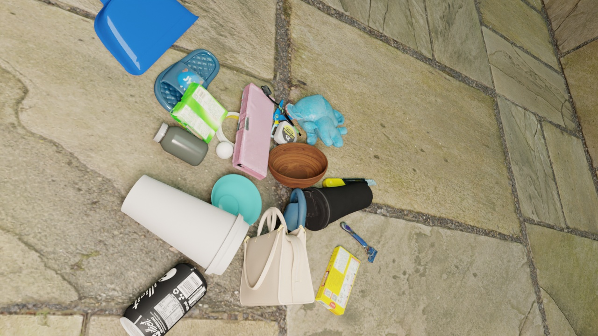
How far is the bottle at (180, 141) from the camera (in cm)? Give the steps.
Opposite edges: (158, 129), (204, 158)
Real size across the line of sight ≈ 11.6 cm
Size in pixels = √((204 − 158)² + (158 − 129)²) = 54 px
Focal length ≈ 430 px
Distance from the camera = focal length × real size ÷ size in pixels = 430 × 11.6 ÷ 54 = 92.4 cm
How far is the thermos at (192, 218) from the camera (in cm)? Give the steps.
Opposite edges: (129, 190), (235, 254)
Real size across the line of sight ≈ 23.9 cm
Size in pixels = √((235 − 129)² + (254 − 190)²) = 124 px
Distance from the camera = focal length × real size ÷ size in pixels = 430 × 23.9 ÷ 124 = 82.9 cm
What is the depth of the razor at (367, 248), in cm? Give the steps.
Opposite edges: (342, 221), (374, 260)
Real size across the line of sight ≈ 13.5 cm
Size in pixels = √((374 − 342)² + (260 − 221)²) = 50 px
Distance from the camera = focal length × real size ÷ size in pixels = 430 × 13.5 ÷ 50 = 116.1 cm
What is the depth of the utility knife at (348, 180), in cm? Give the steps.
Opposite edges: (321, 182), (376, 182)
Real size across the line of sight ≈ 15.1 cm
Size in pixels = 376 − 321 = 55 px
Distance from the camera = focal length × real size ÷ size in pixels = 430 × 15.1 ÷ 55 = 118.1 cm
